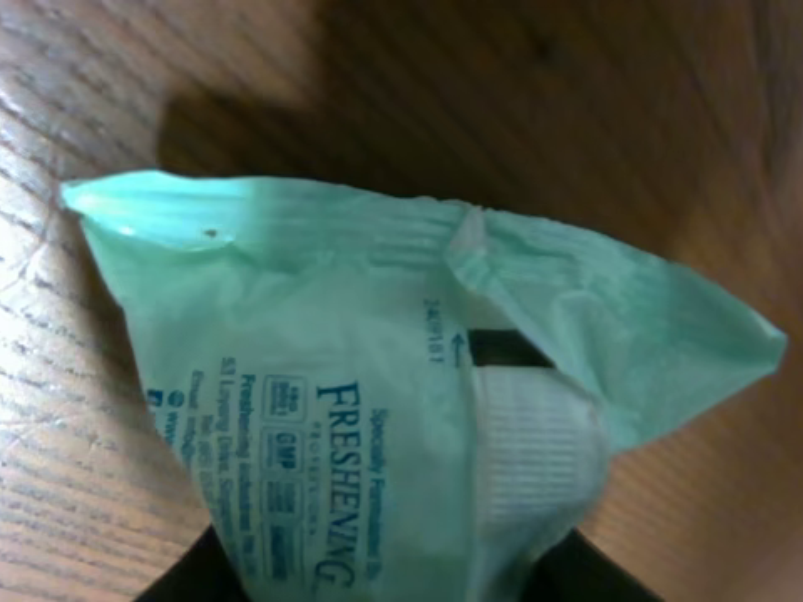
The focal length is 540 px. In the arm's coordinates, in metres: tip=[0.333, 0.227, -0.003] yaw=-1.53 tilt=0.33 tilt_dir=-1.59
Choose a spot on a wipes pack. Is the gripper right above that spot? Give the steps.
Wipes pack: at (393, 454)
Where the gripper would land: (351, 469)
Error right in the picture ~ -0.005 m (as if seen from straight overhead; perspective puts the point's pixel right of the landing spot)
Error up in the picture ~ 0.032 m
Picture right, in the arm's axes = (cos(yaw), sin(yaw)) = (cos(-1.53), sin(-1.53)) = (0.041, -0.999)
Picture up, in the arm's axes = (-sin(yaw), cos(yaw)) = (0.999, 0.041)
Move = error right * picture right + error up * picture up = -0.005 * (0.041, -0.999) + 0.032 * (0.999, 0.041) = (0.032, 0.006) m
Target = tip + move = (0.333, 0.227) + (0.032, 0.006) = (0.365, 0.233) m
Distance to move = sqrt(0.032**2 + 0.006**2) = 0.033 m
Lined up (within 0.02 m)? 0.033 >= 0.02, so no
